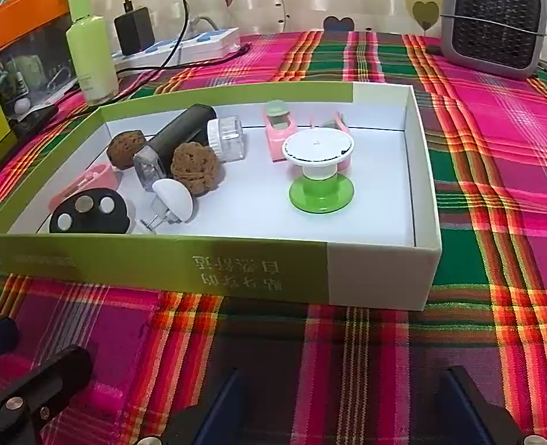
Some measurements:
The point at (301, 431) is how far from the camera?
~4.1 in.
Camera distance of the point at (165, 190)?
~6.9 in.
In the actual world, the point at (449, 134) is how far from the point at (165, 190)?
~7.4 in.
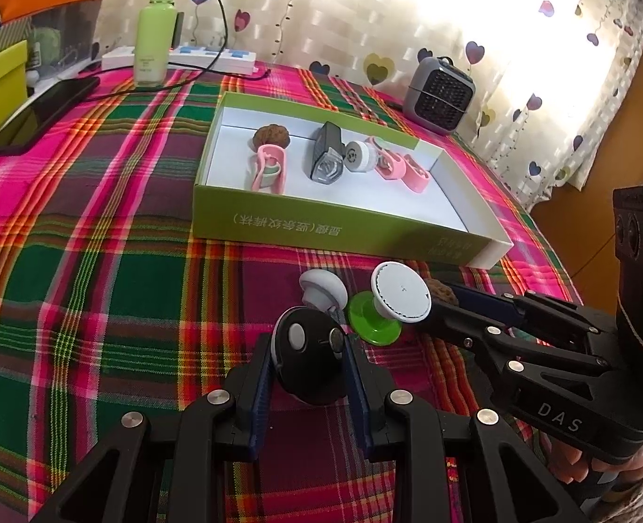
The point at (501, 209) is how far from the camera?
~13.8 in.
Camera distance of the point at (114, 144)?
~7.0 in.
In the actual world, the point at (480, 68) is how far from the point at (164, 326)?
~31.4 in.
